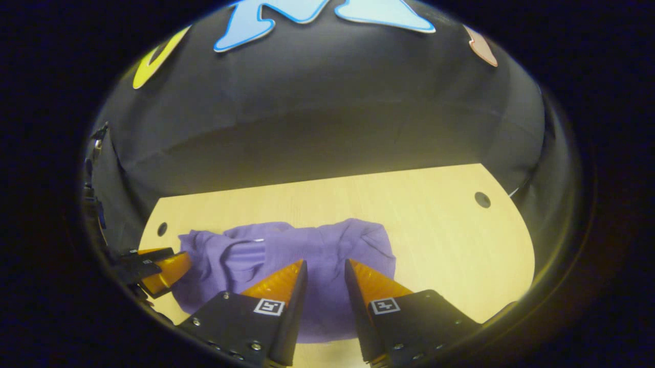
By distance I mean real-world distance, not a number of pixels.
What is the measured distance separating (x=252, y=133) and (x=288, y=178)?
0.151 m

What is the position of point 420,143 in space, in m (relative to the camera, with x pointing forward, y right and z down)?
(0.311, 0.205, -0.113)

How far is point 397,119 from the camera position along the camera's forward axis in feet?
0.880

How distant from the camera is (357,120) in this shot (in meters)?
0.273

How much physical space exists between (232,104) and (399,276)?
43.6 centimetres

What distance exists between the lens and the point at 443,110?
24.0 centimetres

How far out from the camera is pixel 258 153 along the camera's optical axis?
0.322 metres

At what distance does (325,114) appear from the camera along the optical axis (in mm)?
262

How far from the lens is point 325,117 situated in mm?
267

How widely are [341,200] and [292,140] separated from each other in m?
0.166

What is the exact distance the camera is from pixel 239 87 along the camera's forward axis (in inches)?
7.98

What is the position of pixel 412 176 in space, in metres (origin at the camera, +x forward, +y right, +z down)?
(0.352, 0.200, -0.031)

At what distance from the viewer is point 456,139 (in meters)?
0.295

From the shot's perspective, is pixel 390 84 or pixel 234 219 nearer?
pixel 390 84

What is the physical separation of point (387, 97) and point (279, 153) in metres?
0.246

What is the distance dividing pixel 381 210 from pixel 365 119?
195 millimetres

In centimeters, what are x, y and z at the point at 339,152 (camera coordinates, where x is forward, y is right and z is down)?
(33.1, 2.2, -8.5)

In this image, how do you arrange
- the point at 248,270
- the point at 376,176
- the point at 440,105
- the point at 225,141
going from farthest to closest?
the point at 376,176 > the point at 225,141 > the point at 440,105 > the point at 248,270

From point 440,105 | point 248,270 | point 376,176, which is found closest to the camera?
point 248,270

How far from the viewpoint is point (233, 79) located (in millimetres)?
188

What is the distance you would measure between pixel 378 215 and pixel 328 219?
93mm

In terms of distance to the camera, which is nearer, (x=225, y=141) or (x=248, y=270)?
(x=248, y=270)
